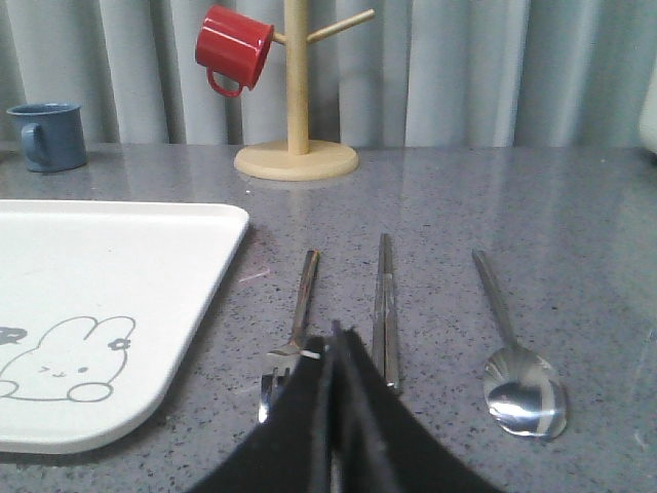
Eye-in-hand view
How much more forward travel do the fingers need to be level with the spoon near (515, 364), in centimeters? approximately 12.2cm
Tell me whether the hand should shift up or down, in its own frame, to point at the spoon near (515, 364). down
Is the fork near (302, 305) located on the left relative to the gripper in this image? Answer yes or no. yes
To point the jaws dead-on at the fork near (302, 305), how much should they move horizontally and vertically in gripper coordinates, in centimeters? left by 1.8cm / down by 7.9cm
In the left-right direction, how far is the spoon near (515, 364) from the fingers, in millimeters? right by 93mm
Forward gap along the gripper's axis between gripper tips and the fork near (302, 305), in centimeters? approximately 17.7cm
